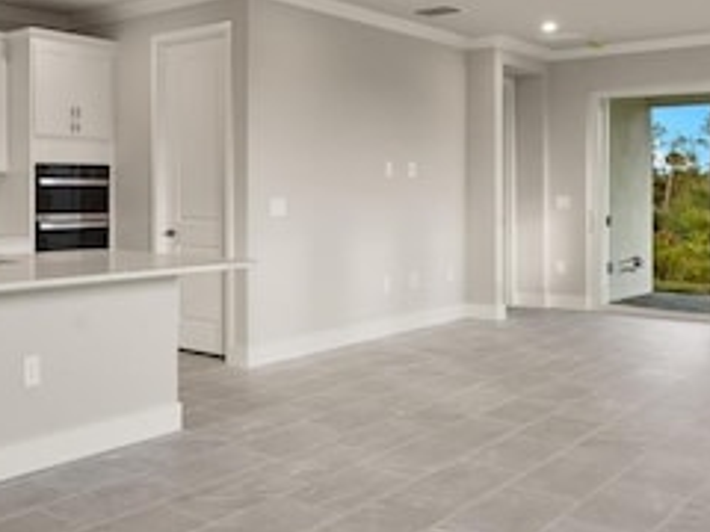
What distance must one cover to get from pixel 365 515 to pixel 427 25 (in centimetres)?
559

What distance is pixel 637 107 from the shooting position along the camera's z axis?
995 cm

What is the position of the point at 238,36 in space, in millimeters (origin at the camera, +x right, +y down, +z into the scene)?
(-839, -1622, 6027)

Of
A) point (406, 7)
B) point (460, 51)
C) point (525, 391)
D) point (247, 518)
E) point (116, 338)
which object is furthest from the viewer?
point (460, 51)

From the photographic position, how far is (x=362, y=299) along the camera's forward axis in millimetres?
7468

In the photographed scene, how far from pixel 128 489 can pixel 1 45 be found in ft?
13.0

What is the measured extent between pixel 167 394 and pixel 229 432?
368 mm

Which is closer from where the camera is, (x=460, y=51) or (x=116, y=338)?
(x=116, y=338)

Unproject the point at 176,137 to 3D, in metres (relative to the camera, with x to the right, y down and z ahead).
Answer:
(-1.39, -0.99, 6.54)

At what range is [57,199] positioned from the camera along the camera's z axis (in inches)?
248

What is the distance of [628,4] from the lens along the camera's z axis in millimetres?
7516

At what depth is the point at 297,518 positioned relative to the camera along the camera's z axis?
3.39 meters

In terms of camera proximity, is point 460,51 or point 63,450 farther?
point 460,51

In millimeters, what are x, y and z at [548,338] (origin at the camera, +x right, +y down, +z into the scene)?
(1498, 573, 7869)

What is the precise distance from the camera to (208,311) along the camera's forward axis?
6413 mm

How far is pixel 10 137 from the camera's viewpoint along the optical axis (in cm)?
615

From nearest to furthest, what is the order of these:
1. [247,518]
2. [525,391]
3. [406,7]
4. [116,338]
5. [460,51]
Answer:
[247,518] → [116,338] → [525,391] → [406,7] → [460,51]

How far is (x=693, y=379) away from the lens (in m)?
6.36

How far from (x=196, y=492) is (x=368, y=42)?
4.80 meters

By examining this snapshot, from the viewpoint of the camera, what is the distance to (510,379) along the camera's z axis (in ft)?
20.0

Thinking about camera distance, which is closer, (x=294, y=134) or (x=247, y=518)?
(x=247, y=518)

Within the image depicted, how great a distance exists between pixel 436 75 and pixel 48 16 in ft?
12.1

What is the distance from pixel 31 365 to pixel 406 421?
6.83 ft
